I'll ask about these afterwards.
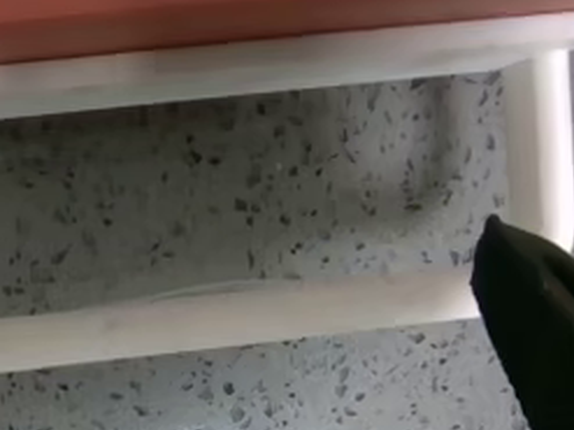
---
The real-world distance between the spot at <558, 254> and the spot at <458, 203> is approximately 8.7 cm.
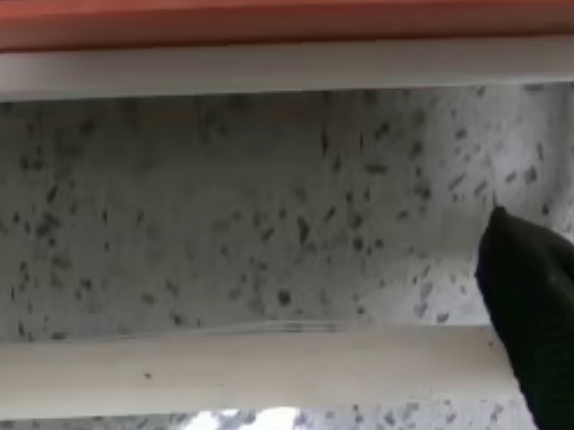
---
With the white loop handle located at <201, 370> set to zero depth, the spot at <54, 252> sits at 2.9 cm.
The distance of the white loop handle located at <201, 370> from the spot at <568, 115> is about 9.4 cm.
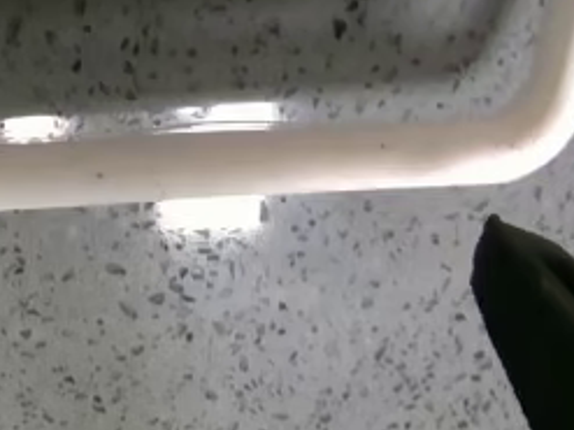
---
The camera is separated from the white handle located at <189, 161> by 14.4 cm.
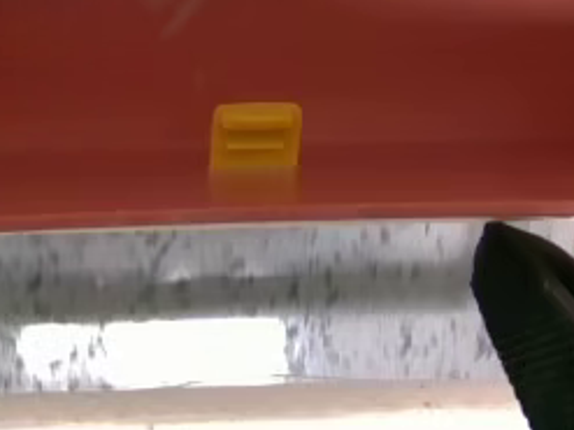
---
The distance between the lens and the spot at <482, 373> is 20.0 cm.
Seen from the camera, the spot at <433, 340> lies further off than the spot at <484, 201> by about 7.6 cm.
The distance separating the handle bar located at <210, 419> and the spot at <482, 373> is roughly 7.0 cm.
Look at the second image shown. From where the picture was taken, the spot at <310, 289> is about 15.7 cm away.
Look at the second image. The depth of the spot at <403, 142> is 15.8 cm.
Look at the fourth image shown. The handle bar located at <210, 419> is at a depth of 18.4 cm.
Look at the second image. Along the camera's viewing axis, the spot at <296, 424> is 16.0 cm out.
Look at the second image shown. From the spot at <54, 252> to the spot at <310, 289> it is 5.3 cm.
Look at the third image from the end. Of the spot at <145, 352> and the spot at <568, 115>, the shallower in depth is the spot at <145, 352>.
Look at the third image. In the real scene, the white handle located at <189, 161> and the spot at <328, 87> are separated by 4.6 cm, point to point.
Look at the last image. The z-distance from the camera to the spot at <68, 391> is 17.6 cm.
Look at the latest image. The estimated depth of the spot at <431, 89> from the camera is 17.3 cm.
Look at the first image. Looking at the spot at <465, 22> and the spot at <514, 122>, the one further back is the spot at <514, 122>.
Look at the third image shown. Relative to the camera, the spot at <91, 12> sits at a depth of 15.7 cm.
